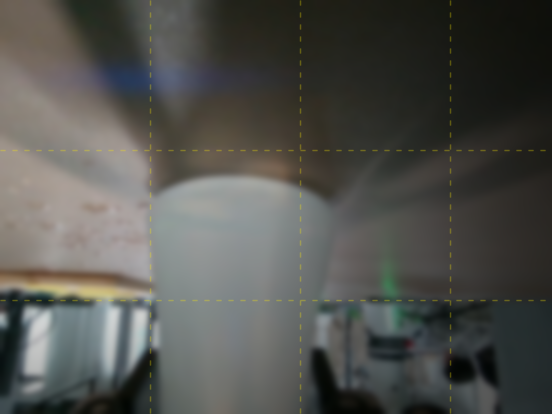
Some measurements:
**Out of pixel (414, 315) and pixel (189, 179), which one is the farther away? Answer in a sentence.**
I'd go with pixel (414, 315).

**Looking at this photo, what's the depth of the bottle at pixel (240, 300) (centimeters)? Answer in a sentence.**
It's roughly 10.5 centimeters from the lens.

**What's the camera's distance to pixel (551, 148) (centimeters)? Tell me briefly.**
9.6 centimeters from the camera.

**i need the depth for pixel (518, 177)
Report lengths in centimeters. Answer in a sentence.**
The camera is 11.6 centimeters from pixel (518, 177).

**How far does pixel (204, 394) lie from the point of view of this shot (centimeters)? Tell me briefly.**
Depth: 10.3 centimeters.

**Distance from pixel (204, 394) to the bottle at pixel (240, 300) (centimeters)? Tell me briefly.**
2.7 centimeters or so.

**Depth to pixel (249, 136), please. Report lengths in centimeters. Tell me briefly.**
Somewhere near 9.1 centimeters.

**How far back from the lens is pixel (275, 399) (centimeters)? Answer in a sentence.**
I'd estimate 10.6 centimeters.

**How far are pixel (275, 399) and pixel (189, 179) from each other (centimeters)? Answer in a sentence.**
I'd say 6.8 centimeters.

